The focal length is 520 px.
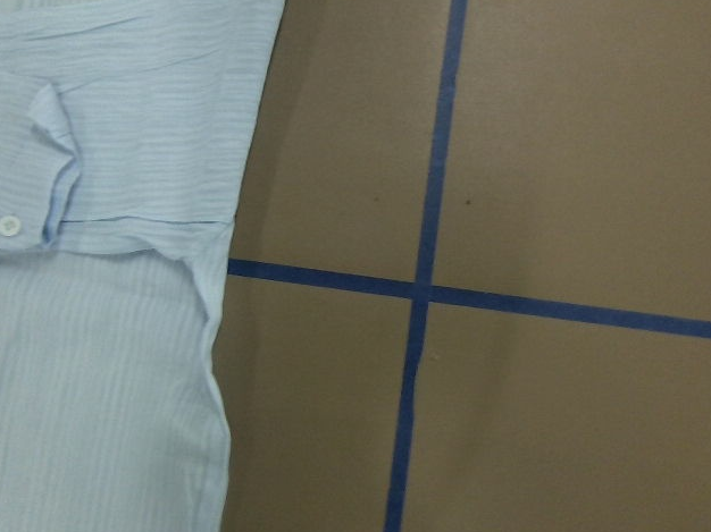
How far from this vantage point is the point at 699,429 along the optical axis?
0.981 ft

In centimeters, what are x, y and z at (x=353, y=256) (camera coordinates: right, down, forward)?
(-0.1, -0.5, 31.1)

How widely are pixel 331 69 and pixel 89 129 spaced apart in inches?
5.98

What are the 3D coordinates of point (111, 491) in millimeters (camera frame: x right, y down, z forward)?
(-139, 129, 300)

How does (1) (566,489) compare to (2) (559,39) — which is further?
(2) (559,39)

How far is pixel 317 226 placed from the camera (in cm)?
31.3

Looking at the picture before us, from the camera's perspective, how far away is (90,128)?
320mm

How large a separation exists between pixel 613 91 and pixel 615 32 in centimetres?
3.7

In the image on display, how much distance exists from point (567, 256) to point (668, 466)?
0.13 meters

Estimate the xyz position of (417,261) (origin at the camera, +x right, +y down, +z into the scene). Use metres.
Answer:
(0.037, -0.003, 0.310)

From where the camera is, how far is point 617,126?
1.026ft

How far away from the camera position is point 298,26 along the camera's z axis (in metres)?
0.32

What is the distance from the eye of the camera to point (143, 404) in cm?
30.4

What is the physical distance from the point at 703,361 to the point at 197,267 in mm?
295

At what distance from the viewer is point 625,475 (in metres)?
0.30

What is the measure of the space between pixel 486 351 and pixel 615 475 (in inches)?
3.94

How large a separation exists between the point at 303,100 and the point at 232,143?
0.05 m

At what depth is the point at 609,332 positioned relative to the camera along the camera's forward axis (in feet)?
1.00

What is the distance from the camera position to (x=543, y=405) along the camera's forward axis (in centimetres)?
30.1
